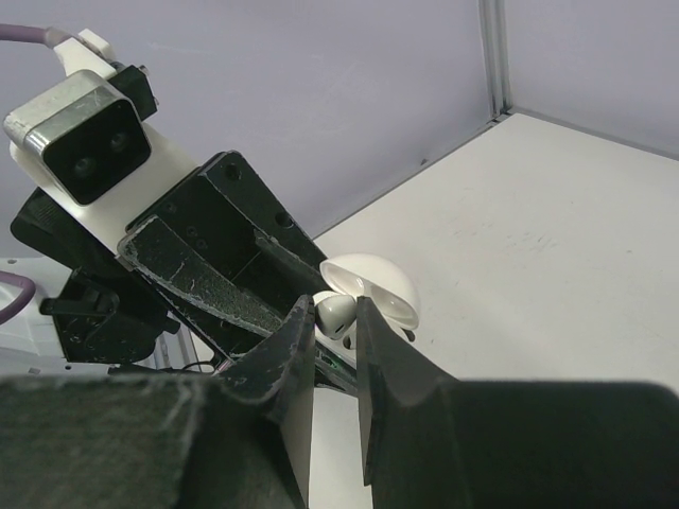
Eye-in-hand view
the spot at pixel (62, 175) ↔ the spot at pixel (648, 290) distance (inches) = 20.9
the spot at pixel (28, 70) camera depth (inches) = 18.9
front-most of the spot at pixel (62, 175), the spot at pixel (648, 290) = spot at pixel (62, 175)
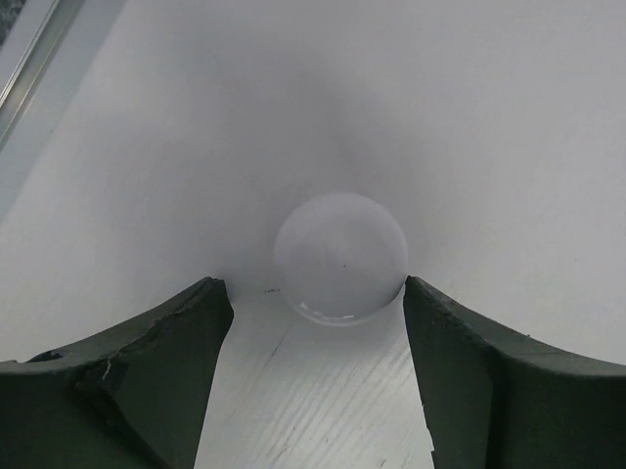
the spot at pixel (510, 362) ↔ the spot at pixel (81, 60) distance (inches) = 6.5
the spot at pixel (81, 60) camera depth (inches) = 5.4
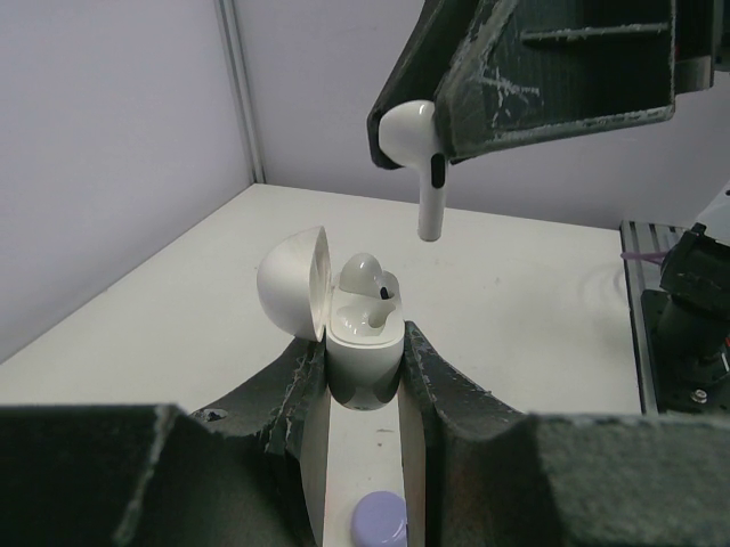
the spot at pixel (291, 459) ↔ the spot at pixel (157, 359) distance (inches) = 20.3
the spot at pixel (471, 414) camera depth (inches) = 3.0
